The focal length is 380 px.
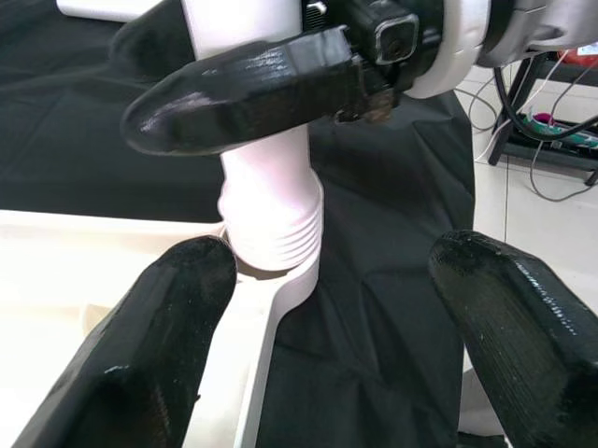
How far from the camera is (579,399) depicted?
0.182 feet

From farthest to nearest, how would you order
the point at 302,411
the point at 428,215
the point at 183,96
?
the point at 428,215 > the point at 302,411 > the point at 183,96

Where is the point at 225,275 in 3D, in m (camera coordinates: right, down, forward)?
(-0.019, 0.013, 0.093)

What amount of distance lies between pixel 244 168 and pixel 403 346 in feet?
0.447

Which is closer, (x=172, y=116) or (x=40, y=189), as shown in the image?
(x=172, y=116)

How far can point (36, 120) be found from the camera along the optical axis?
35.9 centimetres

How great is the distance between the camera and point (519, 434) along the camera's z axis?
6.5 cm

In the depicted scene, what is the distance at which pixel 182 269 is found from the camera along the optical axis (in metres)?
0.076

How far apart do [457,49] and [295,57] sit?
0.053 metres

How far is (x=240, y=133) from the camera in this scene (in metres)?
0.099

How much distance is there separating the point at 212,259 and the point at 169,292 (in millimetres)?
20

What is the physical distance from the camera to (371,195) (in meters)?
0.285

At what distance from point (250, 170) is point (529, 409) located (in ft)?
0.411

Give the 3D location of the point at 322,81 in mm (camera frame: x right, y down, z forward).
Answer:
(5, -36, 97)

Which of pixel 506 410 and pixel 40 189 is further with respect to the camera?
pixel 40 189

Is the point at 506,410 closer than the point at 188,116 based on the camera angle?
Yes

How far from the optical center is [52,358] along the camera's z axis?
0.662 feet

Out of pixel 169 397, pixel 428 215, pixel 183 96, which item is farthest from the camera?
pixel 428 215

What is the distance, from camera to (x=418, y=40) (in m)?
0.109

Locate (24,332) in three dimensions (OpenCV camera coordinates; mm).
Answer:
(-153, 60, 208)

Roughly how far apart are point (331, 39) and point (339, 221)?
0.181m

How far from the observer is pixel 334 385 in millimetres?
202
